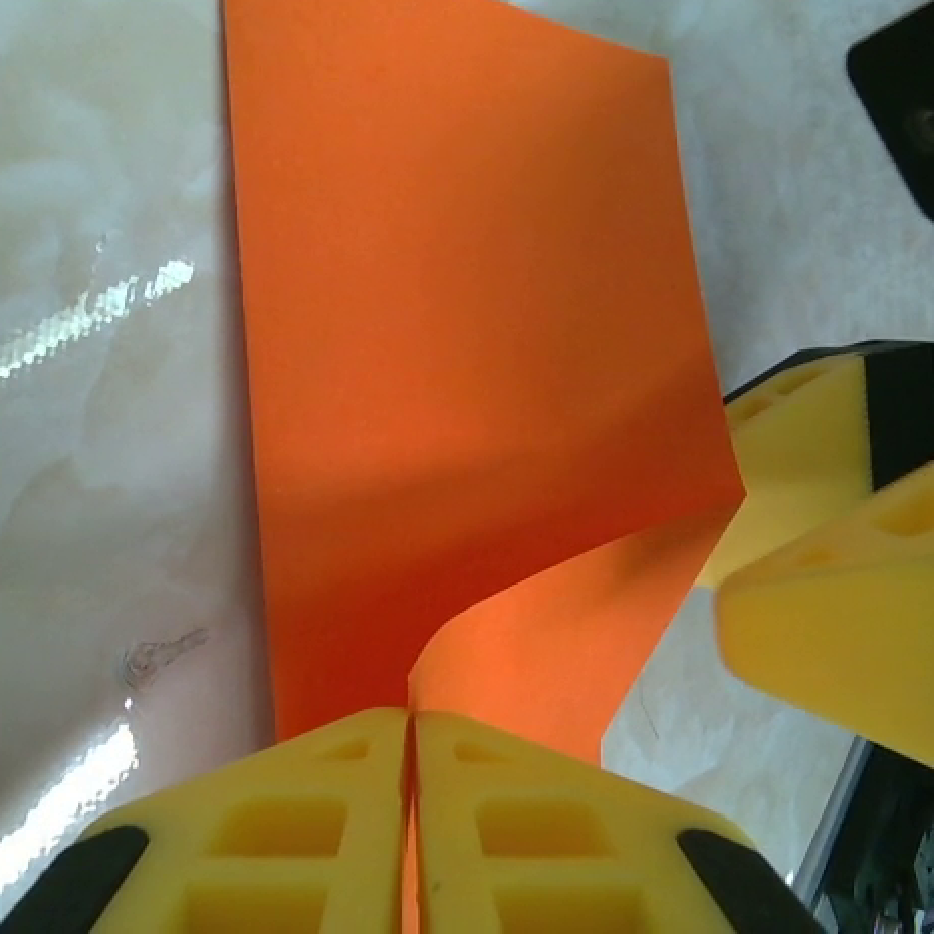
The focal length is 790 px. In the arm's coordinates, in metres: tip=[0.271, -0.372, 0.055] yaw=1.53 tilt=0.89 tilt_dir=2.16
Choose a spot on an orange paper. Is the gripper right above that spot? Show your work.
Orange paper: at (485, 390)
Where the gripper would land: (237, 685)
Offset right in the image ≈ 0.045 m
Offset up in the image ≈ 0.048 m
Image right, in the arm's axes = (cos(yaw), sin(yaw)) = (cos(1.53), sin(1.53)) = (0.041, 0.999)
Image up, in the arm's axes = (-sin(yaw), cos(yaw)) = (-0.999, 0.041)
Move = offset right · image right + offset up · image up = 0.045 · (0.041, 0.999) + 0.048 · (-0.999, 0.041) = (-0.046, 0.047) m
Target = tip + move = (0.271, -0.372) + (-0.046, 0.047) = (0.225, -0.325) m
Length of the move = √((-0.046)² + 0.047²) = 0.066 m
Lined up (within 0.02 m)? 0.066 ≥ 0.02, so no
